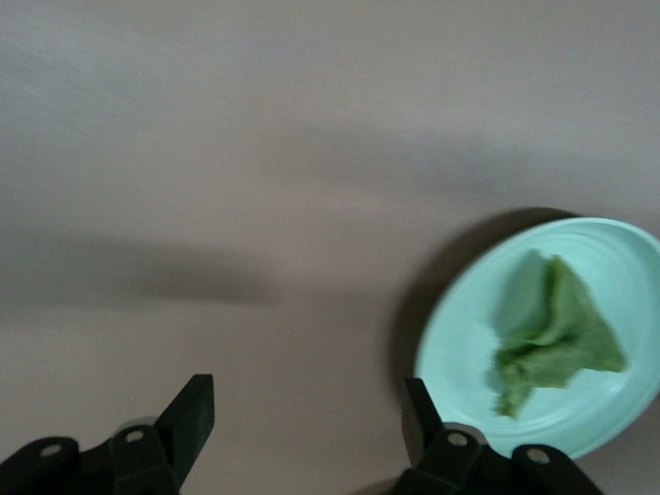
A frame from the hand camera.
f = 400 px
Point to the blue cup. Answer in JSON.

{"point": null}

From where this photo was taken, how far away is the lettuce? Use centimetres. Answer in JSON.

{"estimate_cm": 26.5}

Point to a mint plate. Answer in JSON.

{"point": [619, 279]}

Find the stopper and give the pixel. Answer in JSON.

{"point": null}

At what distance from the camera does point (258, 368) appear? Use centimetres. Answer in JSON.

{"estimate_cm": 26.0}

